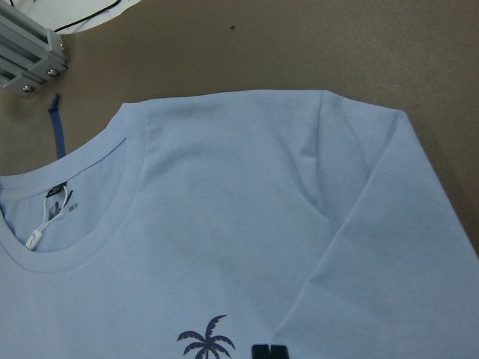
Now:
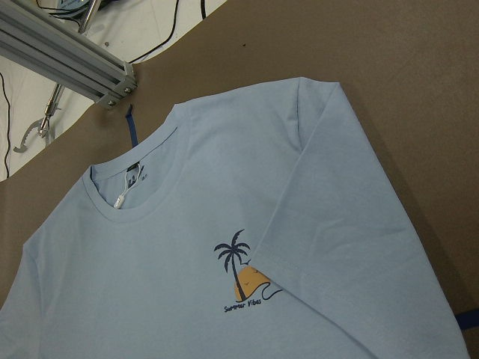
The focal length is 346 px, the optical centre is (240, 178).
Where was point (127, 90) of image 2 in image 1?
[52, 72]
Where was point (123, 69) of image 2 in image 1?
[45, 41]
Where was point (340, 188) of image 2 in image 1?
[384, 276]
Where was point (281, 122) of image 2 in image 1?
[288, 155]
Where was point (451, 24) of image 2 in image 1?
out of view
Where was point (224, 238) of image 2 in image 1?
[195, 323]
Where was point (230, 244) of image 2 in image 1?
[203, 335]
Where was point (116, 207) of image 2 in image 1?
[29, 247]
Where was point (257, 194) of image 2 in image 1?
[247, 263]
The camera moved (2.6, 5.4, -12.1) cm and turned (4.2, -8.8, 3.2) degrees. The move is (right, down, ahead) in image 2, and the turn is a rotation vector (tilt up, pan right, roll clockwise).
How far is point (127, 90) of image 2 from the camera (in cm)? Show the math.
Same point in image 1: (52, 72)
Lens distortion: small
Without the rotation = (52, 72) rotated by (-4.2, 8.8, -3.2) degrees = (114, 114)
Disparity in y = 114 - 90 = 24 px
Pixels from centre = 114 - 178 = -64 px
Depth = (focal length * move down - pixels from centre * move ahead) / disparity = (346 * 5.4 - (-64) * (-12.1)) / 24 = (1868.4 - 774.4) / 24 = 1094 / 24 = 45.6 cm
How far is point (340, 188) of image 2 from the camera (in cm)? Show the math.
Same point in image 1: (384, 276)
Lens distortion: small
Without the rotation = (384, 276) rotated by (-4.2, 8.8, -3.2) degrees = (463, 303)
Disparity in x = 463 - 340 = 123 px
Pixels from centre = 463 - 240 = 223 px
Depth = (focal length * move right - pixels from centre * move ahead) / disparity = (346 * 2.6 - 223 * (-12.1)) / 123 = (899.6 - (-2698.3)) / 123 = 3597.9 / 123 = 29.3 cm
